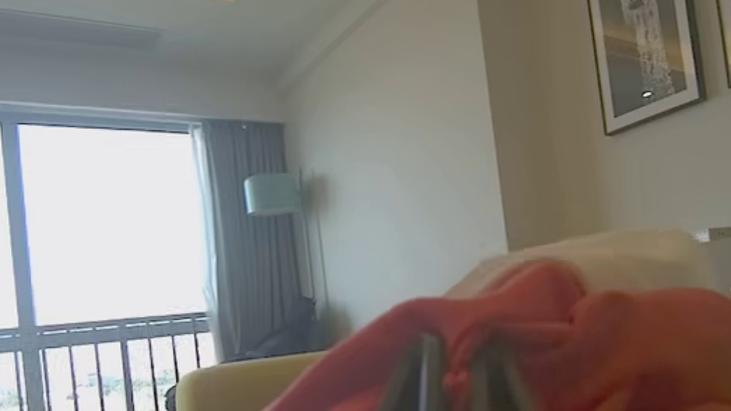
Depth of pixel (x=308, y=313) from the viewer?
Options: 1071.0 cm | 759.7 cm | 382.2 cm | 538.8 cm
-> 382.2 cm
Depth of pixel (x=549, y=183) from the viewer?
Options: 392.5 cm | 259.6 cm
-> 259.6 cm
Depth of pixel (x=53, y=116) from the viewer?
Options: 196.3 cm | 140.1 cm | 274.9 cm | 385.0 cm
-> 385.0 cm
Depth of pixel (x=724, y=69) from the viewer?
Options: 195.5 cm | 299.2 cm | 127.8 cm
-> 195.5 cm
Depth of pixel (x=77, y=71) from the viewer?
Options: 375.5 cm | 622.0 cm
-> 375.5 cm
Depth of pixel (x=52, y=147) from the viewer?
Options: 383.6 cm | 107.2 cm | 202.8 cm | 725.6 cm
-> 383.6 cm
